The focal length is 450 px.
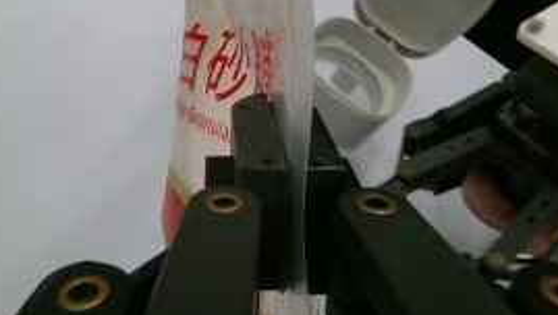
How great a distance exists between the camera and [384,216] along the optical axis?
0.074m

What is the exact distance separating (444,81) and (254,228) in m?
0.469

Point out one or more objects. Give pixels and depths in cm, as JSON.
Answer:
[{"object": "container", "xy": [368, 75], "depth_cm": 32.3}]

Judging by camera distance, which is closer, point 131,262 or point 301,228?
point 301,228

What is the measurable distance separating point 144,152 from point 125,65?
0.259 feet

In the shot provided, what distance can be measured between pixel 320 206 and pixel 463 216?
0.359 m

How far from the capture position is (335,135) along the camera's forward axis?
0.284 metres

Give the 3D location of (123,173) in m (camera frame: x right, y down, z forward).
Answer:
(-0.106, 0.011, 0.297)

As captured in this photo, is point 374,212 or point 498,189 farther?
point 498,189

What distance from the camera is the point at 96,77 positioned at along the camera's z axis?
1.062 ft

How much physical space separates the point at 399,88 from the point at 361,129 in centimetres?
5.2

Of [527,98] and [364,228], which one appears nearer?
[364,228]

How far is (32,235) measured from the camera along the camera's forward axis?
25.4 centimetres

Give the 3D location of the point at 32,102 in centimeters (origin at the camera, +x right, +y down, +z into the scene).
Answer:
(-17.1, -3.8, 29.2)

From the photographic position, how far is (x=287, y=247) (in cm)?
9.0

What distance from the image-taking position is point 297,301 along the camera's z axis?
88mm

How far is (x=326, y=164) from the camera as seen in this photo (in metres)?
0.084

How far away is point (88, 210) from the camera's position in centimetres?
27.5
